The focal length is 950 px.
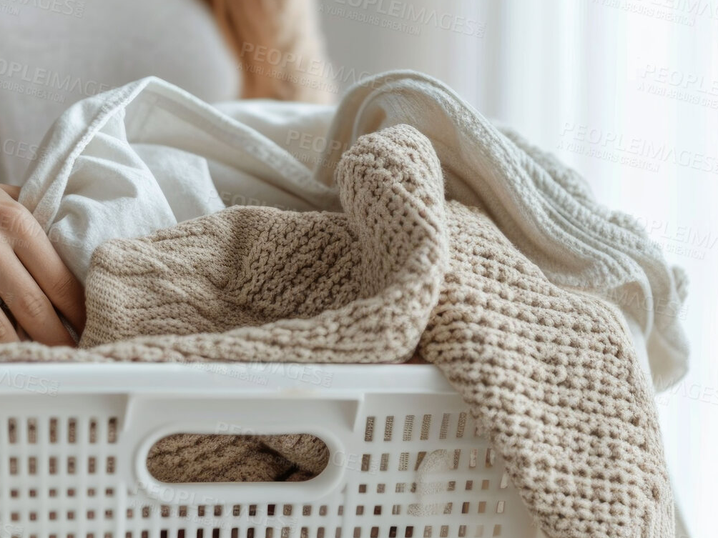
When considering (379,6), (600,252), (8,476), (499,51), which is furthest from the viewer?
(379,6)

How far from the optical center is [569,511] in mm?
465

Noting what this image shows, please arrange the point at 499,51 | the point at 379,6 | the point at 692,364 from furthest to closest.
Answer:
the point at 379,6, the point at 499,51, the point at 692,364

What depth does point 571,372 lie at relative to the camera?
0.48 metres

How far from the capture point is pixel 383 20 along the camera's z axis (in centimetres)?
154

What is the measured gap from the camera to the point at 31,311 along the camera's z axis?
49 centimetres

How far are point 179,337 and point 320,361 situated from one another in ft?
0.22

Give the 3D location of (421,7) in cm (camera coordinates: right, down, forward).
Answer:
(10, -41, 148)

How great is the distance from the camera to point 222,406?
444 mm

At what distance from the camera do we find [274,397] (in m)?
0.43

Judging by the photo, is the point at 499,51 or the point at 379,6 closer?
the point at 499,51

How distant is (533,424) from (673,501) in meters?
0.11

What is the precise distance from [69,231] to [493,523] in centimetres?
27

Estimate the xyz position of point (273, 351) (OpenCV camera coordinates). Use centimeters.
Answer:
(-4, 4, 44)

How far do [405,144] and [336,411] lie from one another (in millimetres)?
140

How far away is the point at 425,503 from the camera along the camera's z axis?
0.49 metres

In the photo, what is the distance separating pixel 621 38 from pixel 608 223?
49 centimetres

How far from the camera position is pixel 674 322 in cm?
59

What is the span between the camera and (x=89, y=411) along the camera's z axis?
0.43 metres

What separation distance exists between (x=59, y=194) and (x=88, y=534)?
19cm

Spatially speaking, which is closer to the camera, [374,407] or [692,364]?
[374,407]

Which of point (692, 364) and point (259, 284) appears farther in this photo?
point (692, 364)

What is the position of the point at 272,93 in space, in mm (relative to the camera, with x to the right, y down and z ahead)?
(-98, -197, 1052)
